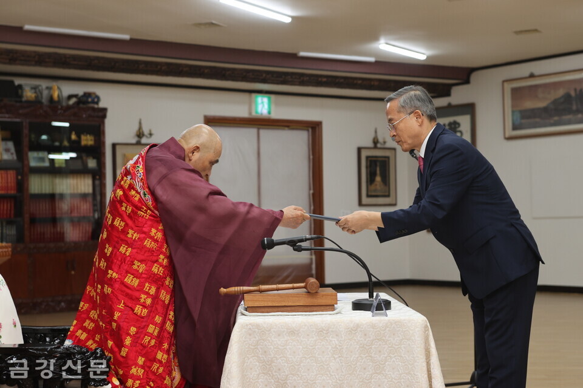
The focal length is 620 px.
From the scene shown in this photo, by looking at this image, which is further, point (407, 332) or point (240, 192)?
point (240, 192)

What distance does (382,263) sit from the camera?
932 cm

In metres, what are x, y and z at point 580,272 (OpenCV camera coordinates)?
(3.61, 0.98, 7.79)

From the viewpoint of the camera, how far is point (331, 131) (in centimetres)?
908

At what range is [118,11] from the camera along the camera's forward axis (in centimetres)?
579

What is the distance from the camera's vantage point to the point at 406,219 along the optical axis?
2277mm

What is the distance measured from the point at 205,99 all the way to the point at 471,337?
463 centimetres

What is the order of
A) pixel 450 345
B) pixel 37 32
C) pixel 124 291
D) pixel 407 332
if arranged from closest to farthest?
pixel 407 332, pixel 124 291, pixel 450 345, pixel 37 32

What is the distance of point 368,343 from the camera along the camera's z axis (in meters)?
1.98

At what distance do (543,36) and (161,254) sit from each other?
6188mm

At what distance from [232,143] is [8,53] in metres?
3.05

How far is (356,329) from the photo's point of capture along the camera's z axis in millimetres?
1984

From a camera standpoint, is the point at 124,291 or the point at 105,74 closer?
the point at 124,291

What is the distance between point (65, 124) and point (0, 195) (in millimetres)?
1047

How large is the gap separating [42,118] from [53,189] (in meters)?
0.81

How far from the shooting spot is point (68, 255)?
709cm

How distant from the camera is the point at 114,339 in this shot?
241 cm

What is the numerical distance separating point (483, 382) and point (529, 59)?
22.1 feet

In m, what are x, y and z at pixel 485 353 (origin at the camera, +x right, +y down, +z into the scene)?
(0.79, 0.65, 2.52)

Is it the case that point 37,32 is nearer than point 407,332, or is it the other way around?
point 407,332

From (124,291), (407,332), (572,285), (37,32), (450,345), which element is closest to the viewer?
(407,332)

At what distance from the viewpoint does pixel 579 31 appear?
23.0ft

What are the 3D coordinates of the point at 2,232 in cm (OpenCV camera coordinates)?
(-316, 42, 680)
